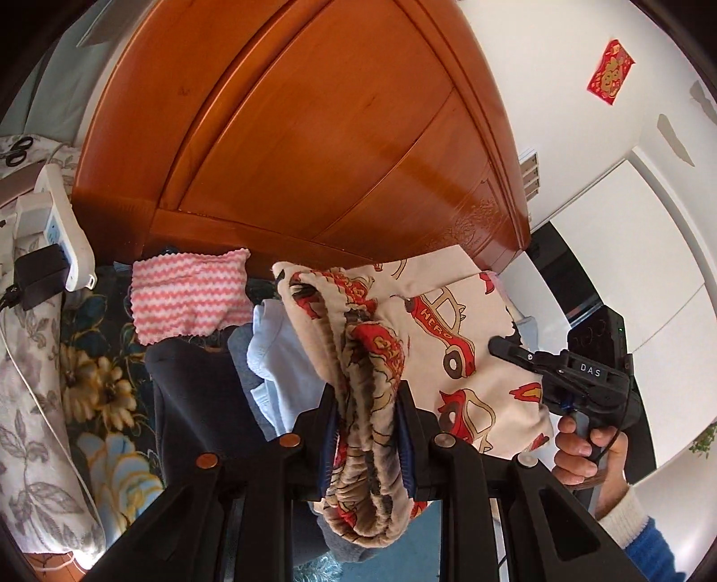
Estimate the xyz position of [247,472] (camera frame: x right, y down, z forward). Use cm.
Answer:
(-3.2, 4.4, 6.2)

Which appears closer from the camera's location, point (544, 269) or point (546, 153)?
point (546, 153)

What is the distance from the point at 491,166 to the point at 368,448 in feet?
2.34

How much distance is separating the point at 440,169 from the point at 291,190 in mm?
308

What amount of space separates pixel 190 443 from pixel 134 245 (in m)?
0.31

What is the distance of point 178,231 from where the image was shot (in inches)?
12.52

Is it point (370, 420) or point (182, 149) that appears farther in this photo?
point (182, 149)

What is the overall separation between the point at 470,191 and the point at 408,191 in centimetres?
22.9

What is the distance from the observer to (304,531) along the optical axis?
15.1 centimetres

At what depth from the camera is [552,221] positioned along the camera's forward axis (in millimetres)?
1543

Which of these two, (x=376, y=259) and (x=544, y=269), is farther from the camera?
(x=544, y=269)

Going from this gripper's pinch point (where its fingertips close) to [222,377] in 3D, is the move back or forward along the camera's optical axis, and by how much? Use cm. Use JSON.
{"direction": "forward", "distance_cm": 6.7}

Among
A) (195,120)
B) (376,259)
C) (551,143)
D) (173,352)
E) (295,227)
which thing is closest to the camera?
(173,352)

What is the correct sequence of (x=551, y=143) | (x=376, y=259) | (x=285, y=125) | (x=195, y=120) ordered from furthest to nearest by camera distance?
(x=551, y=143)
(x=376, y=259)
(x=285, y=125)
(x=195, y=120)

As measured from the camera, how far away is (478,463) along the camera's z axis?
0.206 feet

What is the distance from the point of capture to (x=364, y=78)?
0.851 feet

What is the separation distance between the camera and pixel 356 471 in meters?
0.10

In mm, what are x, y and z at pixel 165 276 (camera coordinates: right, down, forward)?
(-285, -52, 320)

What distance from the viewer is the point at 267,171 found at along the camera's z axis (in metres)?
0.32

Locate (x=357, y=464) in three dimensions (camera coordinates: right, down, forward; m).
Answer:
(-0.002, 0.064, 0.103)

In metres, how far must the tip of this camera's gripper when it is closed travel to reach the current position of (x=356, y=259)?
0.53

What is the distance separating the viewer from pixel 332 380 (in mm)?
108

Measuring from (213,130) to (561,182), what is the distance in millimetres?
1697

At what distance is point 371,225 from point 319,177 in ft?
0.63

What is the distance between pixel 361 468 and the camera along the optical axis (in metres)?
0.10

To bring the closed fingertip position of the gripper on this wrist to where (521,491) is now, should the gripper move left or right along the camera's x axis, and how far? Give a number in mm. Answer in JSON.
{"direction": "right", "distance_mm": 41}

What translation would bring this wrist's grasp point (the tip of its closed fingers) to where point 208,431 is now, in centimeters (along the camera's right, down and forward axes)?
(-10.9, 5.0, 2.8)
